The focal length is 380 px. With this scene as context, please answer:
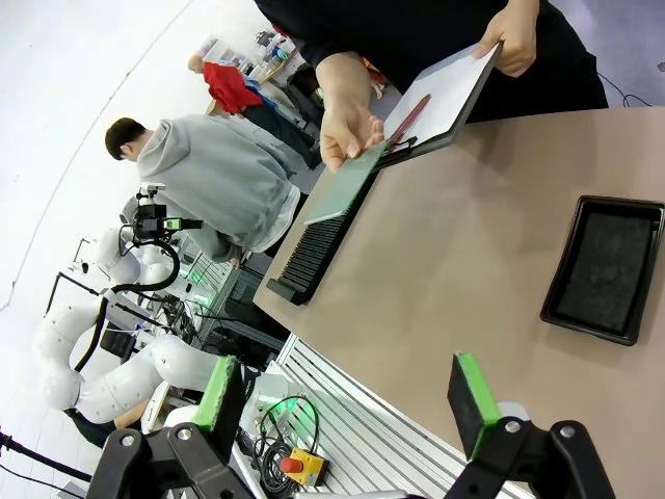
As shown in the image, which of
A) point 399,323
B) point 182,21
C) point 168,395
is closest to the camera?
point 399,323

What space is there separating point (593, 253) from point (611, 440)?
24.5cm

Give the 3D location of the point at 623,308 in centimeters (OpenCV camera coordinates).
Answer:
(35.1, 6.3, 35.3)

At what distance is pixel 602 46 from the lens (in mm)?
1447

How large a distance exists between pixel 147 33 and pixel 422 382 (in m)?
5.37

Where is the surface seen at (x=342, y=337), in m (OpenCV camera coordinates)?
(0.018, 0.168, 0.765)

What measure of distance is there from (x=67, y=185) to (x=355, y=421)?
4.84 metres

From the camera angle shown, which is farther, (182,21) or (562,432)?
(182,21)

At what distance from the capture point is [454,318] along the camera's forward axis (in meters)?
0.57

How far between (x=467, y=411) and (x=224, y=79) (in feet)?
11.80

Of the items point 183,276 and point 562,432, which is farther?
point 183,276

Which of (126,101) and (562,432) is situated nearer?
(562,432)

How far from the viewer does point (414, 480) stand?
617 millimetres

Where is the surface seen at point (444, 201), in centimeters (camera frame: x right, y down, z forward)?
(22.2, -11.1, 72.6)

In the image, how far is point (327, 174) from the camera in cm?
122.0

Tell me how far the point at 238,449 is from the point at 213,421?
1099 mm

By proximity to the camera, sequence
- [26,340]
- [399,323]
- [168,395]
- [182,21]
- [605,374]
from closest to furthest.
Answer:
[605,374] < [399,323] < [168,395] < [26,340] < [182,21]

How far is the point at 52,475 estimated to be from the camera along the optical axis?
2.86 metres

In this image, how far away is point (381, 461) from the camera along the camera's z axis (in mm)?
701

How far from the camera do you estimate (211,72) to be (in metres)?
3.01

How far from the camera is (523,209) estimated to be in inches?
22.02

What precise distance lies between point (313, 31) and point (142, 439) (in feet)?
2.69

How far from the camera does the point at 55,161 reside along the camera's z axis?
12.279 ft
